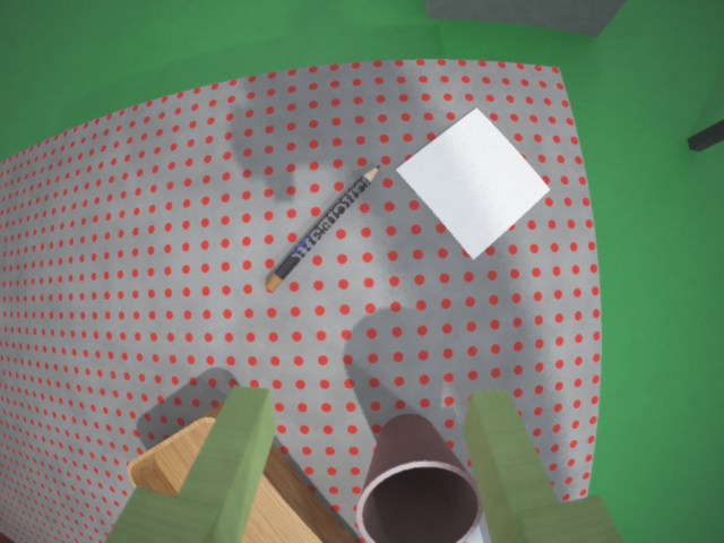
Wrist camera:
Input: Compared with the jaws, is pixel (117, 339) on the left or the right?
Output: Left
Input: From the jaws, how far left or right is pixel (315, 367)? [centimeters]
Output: 4.3 cm to the left
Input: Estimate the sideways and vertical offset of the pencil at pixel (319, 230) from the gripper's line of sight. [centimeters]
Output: 3.9 cm to the left, 2.5 cm up
